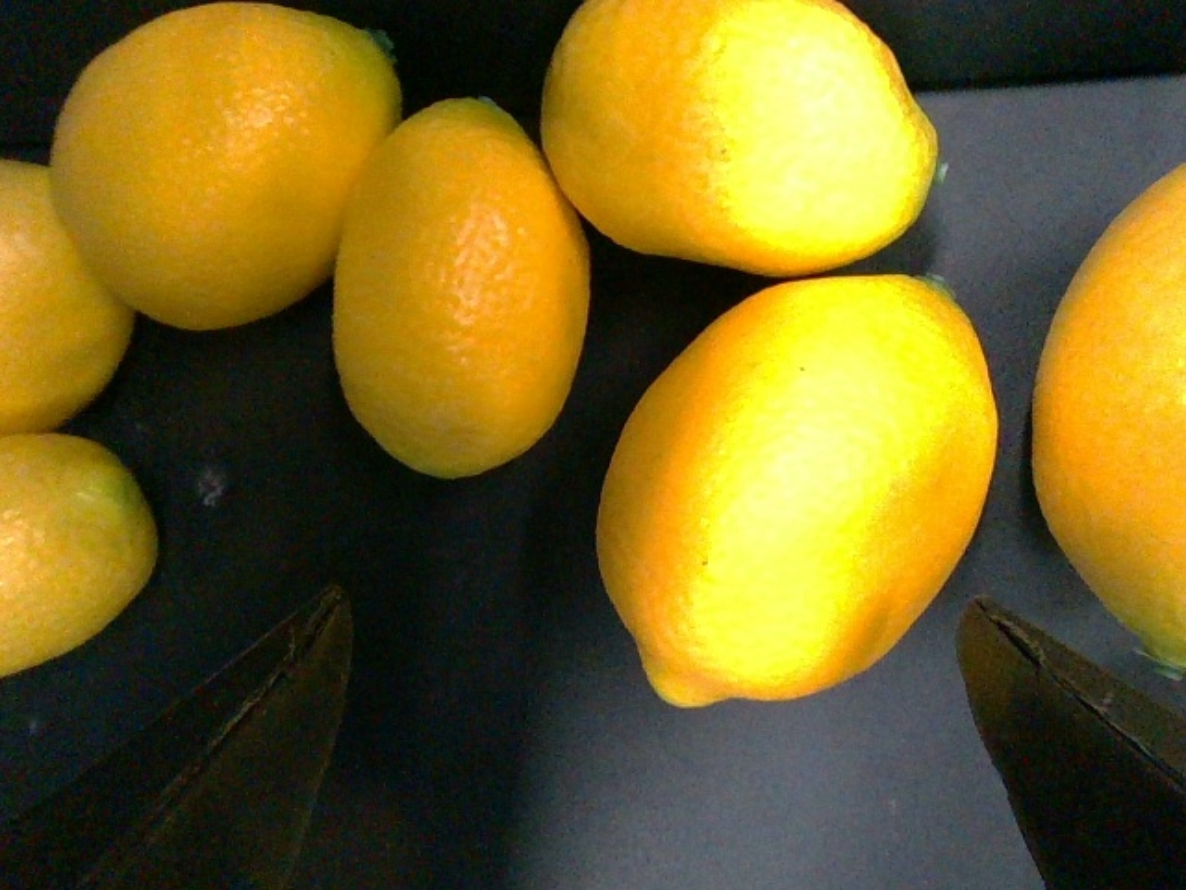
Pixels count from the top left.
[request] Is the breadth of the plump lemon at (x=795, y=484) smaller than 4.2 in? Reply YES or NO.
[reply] YES
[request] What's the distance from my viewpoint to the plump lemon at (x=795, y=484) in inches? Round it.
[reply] The distance between the lens and the plump lemon at (x=795, y=484) is 5 in.
